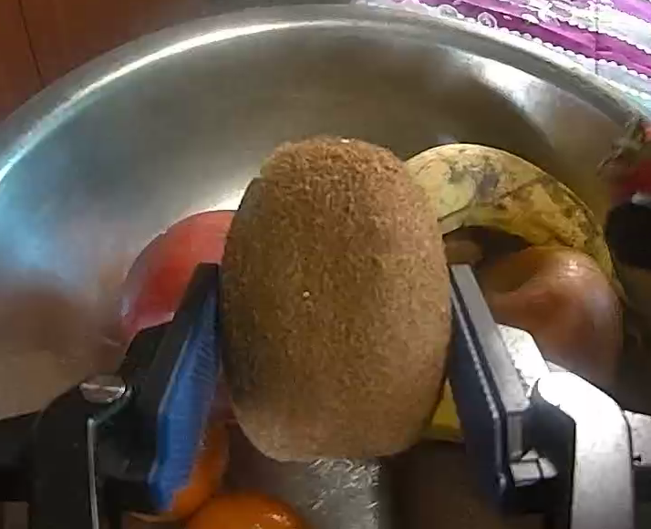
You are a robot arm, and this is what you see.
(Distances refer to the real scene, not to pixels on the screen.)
What's the straight distance from the spot at [256, 133] over to the spot at [265, 497]?
Estimated: 14.7cm.
What's the straight distance from the spot at [325, 255] over to the spot at [203, 382]?
Estimated: 3.2cm.
What's the straight distance from the spot at [528, 457] over to the spot at [559, 145]?
Estimated: 17.7cm.
quick q: the spot at [559, 145] farther from cam than the spot at [203, 382]? Yes or no?
yes
So how far away from us is the spot at [528, 457] in this picture?
Its depth is about 7.6cm.
Which of the spot at [535, 48] and the spot at [325, 255] is the camera farther from?
The spot at [535, 48].
Tell me how much more distant the spot at [256, 133] is than the spot at [265, 497].
It's 7.0cm farther away.
